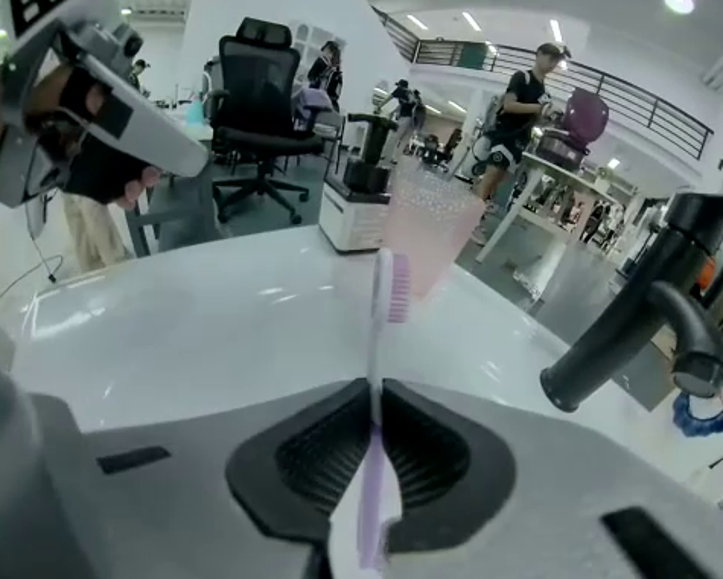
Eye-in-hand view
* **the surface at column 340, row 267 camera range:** 22.6 cm
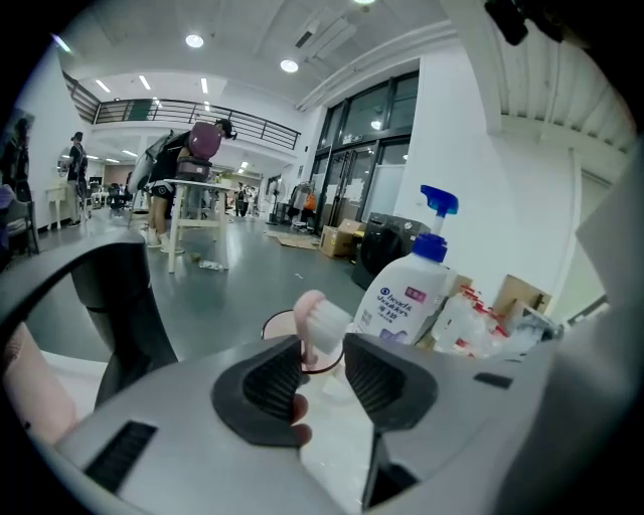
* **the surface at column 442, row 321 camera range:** 113.1 cm
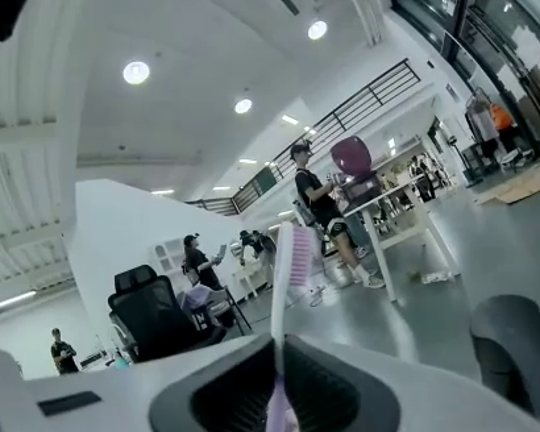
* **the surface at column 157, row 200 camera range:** 420.6 cm
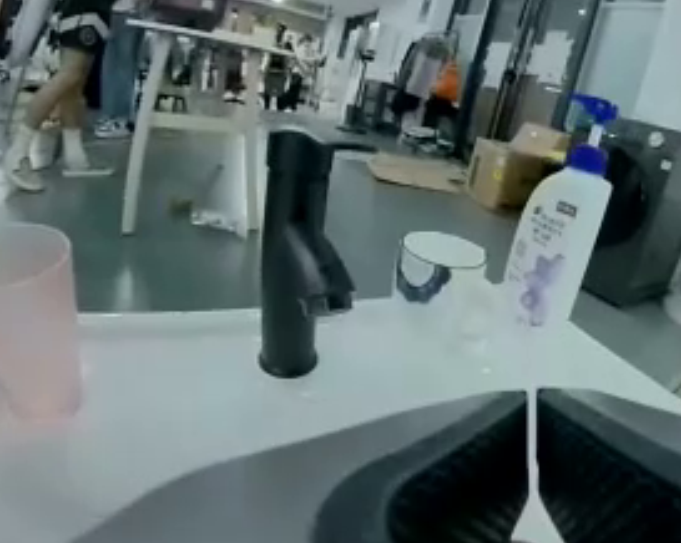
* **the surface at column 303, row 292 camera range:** 20.4 cm
